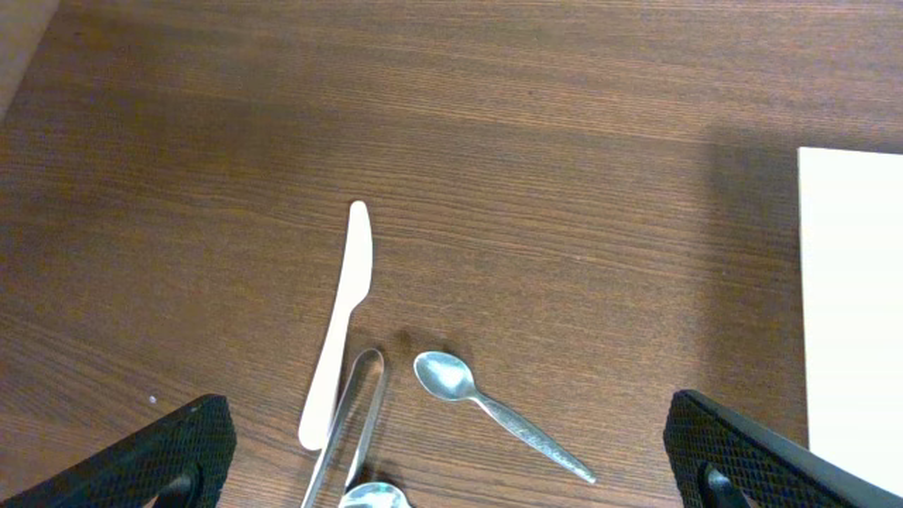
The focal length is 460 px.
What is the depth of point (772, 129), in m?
0.33
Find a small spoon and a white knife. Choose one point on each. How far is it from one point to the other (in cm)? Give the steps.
Small spoon: pixel (440, 369), depth ≈ 30.6 cm
White knife: pixel (356, 275), depth ≈ 33.8 cm
Gap across the image ≈ 8.8 cm
Depth gap = 33.8 - 30.6 = 3.2 cm
Distance = √(gap across the image² + depth gap²) = √(8.8² + 3.2²) = 9.4 cm
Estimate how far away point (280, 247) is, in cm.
35.5
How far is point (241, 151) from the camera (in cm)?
38.5
